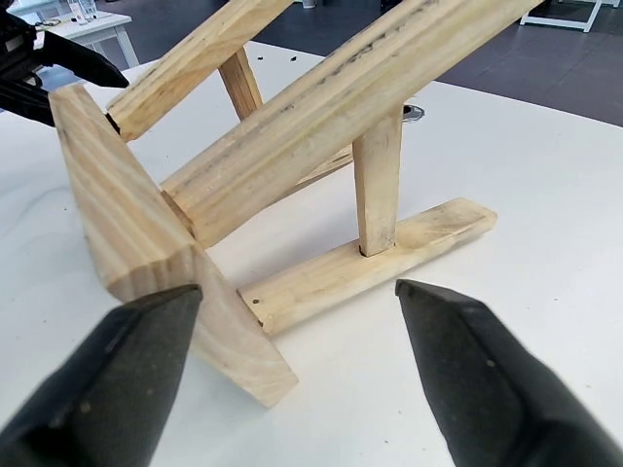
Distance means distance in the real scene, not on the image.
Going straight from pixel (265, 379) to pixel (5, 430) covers 11.6 cm.
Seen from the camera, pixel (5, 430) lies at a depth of 4.4 cm.
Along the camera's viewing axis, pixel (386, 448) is 15.2 cm out.
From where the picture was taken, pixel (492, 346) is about 6.0 cm away.
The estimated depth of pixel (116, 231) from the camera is 9.5 cm.
